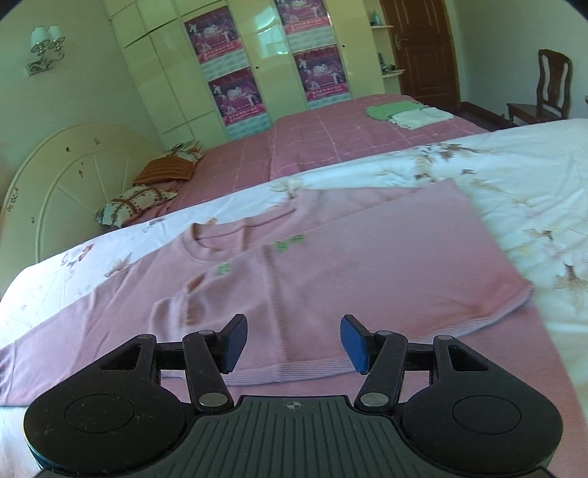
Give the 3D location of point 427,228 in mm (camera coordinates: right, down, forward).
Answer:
(132, -26, 252)

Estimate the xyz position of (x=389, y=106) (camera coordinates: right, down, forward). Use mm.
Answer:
(531, -831, 1315)

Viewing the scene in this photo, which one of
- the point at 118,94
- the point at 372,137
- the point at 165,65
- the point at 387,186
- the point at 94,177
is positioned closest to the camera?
the point at 387,186

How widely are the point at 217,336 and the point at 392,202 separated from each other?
0.260m

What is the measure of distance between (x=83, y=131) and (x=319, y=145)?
1343 mm

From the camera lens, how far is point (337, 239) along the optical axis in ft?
0.919

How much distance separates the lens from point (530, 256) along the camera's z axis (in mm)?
190

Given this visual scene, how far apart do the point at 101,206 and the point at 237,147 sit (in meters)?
0.921

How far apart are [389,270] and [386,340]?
153 mm

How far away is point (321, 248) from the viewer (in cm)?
27.7

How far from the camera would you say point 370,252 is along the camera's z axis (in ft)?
0.832

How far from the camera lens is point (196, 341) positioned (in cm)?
8.6

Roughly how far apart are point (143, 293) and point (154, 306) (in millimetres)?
44

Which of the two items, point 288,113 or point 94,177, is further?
point 288,113

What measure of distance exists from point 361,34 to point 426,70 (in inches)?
40.67

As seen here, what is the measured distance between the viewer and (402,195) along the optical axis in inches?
11.94

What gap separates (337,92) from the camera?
2.045m

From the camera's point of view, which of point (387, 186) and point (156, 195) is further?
point (156, 195)

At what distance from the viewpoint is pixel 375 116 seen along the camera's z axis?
4.084 feet

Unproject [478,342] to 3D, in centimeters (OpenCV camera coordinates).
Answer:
(13.2, 6.3, 15.8)

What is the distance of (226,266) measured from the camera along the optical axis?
0.291 metres

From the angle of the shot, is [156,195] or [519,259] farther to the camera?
[156,195]

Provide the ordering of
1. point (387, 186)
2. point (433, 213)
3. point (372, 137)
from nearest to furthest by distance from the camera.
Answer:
point (433, 213) → point (387, 186) → point (372, 137)
